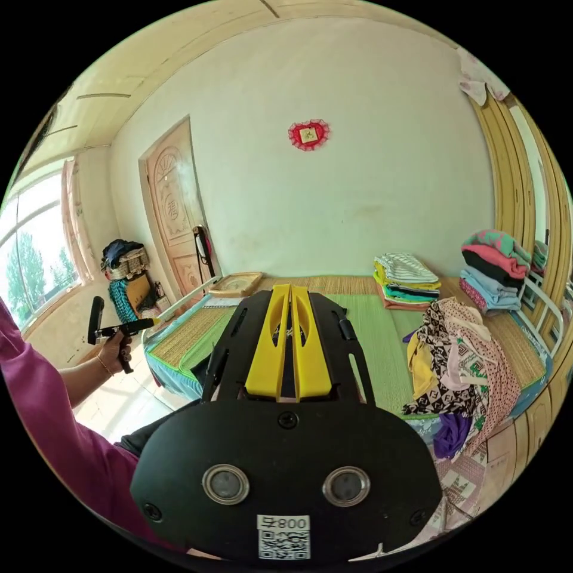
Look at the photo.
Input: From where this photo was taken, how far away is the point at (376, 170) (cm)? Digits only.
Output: 97.3
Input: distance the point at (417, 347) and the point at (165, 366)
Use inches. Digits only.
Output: 52.6
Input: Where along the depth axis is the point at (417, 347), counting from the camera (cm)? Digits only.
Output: 58.9
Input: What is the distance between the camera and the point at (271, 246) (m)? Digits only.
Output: 1.511
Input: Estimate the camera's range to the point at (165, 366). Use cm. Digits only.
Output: 76.4
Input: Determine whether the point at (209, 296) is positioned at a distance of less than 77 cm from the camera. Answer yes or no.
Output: No.
